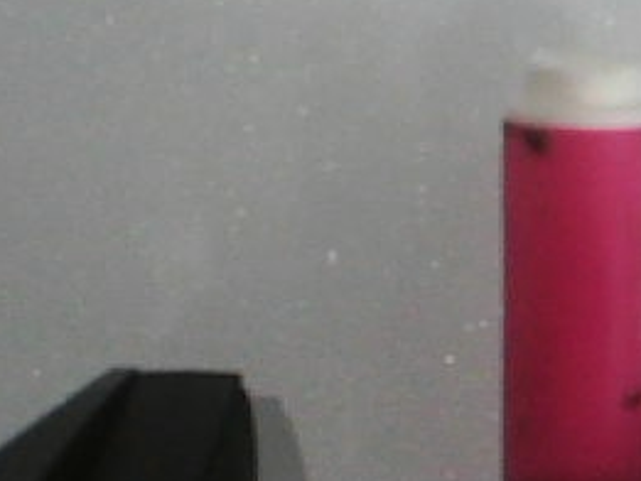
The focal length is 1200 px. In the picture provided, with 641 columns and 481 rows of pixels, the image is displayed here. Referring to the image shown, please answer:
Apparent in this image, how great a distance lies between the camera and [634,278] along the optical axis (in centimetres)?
10.8

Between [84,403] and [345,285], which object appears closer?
[84,403]

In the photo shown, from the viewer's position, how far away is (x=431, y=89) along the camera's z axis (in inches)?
4.85

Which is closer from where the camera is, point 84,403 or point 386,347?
point 84,403

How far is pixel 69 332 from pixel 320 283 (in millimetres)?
27

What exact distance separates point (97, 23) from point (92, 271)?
0.084ft

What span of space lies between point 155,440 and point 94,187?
35mm

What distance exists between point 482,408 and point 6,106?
0.192 feet

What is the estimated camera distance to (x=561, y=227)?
0.11 m

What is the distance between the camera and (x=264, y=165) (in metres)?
0.13

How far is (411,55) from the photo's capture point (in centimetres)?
12.3

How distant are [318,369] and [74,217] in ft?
0.10

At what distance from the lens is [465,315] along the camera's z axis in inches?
5.01

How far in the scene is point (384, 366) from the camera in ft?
0.42

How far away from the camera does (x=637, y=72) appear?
0.368 ft

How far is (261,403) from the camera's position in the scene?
0.13 metres

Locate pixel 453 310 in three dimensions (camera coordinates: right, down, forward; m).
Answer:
(0.014, 0.007, 0.127)

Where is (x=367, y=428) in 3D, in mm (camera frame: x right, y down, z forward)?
(5, 20, 131)

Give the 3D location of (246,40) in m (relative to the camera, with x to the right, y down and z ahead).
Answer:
(-0.007, -0.020, 0.125)

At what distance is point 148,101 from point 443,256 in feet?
0.11
